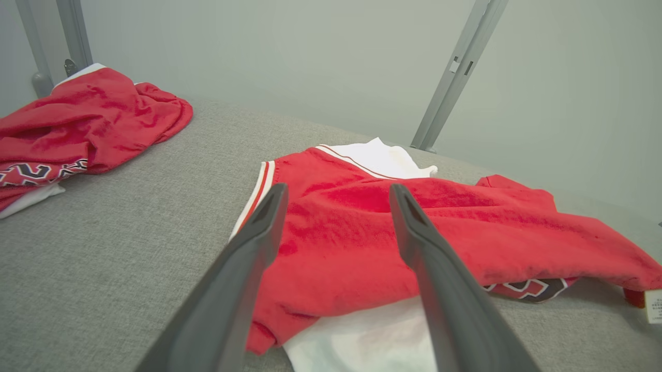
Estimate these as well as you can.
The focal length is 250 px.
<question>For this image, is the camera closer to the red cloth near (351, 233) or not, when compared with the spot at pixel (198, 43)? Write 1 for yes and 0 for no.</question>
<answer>1</answer>
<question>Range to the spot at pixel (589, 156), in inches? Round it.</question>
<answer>26 inches.</answer>
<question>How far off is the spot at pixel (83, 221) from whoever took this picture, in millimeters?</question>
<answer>178 millimeters.</answer>
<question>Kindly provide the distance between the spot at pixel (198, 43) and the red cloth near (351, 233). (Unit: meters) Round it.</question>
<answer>0.61 meters.</answer>
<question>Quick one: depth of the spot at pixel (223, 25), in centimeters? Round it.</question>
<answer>55 centimeters.</answer>
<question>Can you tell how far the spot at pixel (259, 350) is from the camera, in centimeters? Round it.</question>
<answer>12 centimeters.</answer>
